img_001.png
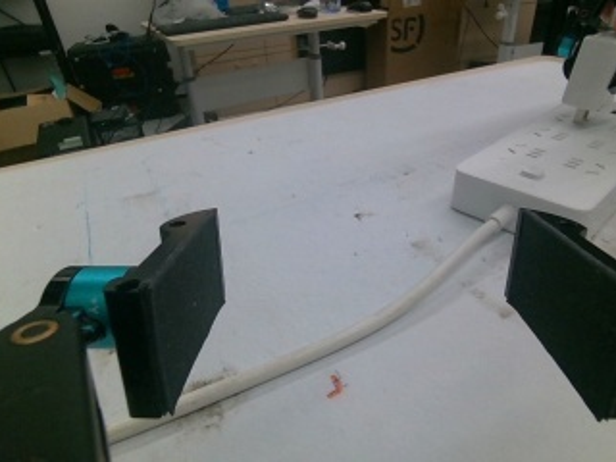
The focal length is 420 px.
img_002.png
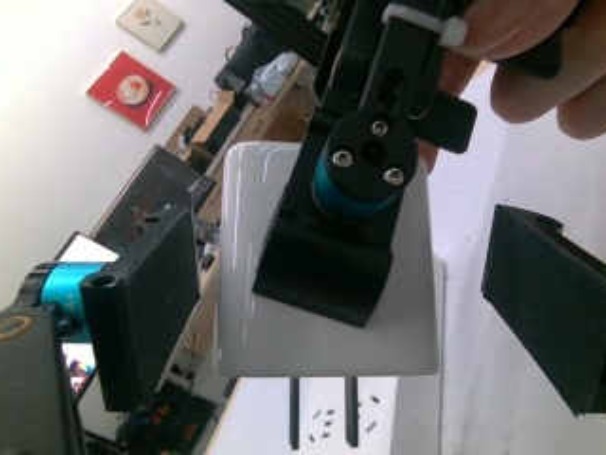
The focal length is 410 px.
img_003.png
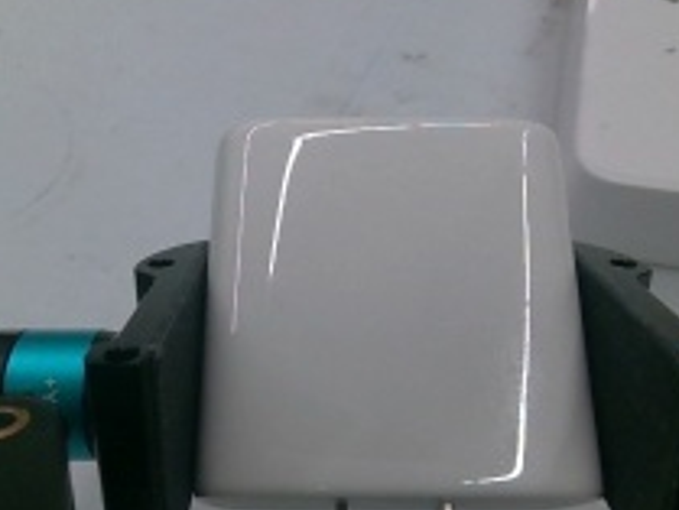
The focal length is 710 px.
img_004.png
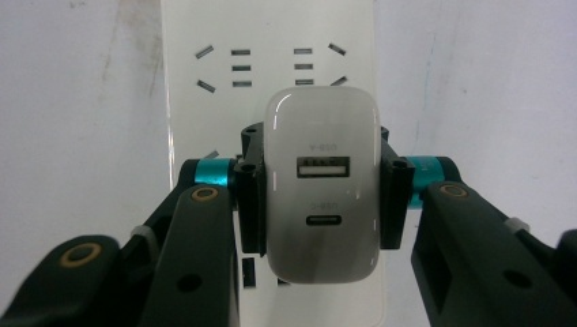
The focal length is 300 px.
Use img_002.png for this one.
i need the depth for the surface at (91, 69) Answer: About 3.09 meters.
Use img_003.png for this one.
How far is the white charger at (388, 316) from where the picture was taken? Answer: About 0.08 meters.
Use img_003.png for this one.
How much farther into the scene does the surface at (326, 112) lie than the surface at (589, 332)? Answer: About 0.12 meters.
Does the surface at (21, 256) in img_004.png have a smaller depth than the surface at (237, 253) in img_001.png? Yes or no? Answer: Yes.
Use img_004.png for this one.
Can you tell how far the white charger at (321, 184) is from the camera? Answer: About 0.09 meters.
